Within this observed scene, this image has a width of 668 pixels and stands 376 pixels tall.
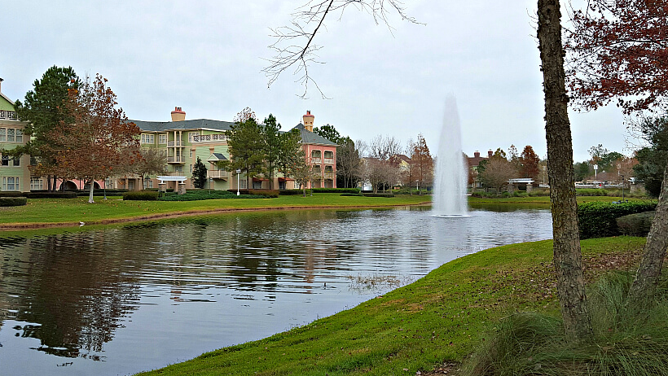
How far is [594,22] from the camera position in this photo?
8898 mm

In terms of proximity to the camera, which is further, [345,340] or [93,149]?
[93,149]

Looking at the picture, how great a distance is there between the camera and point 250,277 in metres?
13.7

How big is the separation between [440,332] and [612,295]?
2.18 m

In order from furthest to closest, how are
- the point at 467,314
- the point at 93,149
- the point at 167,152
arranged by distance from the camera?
the point at 167,152, the point at 93,149, the point at 467,314

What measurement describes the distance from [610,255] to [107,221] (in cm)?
2767

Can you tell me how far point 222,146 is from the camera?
69.9 meters

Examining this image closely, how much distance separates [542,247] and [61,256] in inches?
620

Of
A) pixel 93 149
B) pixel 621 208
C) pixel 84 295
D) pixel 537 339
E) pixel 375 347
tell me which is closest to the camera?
pixel 537 339

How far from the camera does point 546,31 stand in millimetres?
4187

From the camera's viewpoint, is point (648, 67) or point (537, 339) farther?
point (648, 67)

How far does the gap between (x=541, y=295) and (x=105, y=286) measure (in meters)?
10.1

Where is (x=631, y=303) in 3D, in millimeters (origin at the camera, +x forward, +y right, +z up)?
(4724, 2875, -1120)

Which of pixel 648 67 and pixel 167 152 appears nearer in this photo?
pixel 648 67

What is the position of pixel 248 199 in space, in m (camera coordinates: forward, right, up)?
(49.26, -8.40, -1.15)

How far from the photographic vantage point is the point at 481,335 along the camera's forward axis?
539 cm

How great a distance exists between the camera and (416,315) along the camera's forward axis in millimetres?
7770

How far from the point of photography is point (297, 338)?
24.9 ft

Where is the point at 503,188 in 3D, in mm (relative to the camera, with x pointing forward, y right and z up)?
(78967, 27410, -54)

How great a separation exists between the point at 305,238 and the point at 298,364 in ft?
57.0

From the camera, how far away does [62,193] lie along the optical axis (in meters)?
47.3

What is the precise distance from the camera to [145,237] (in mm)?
23327

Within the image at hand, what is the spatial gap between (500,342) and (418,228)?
77.6 ft
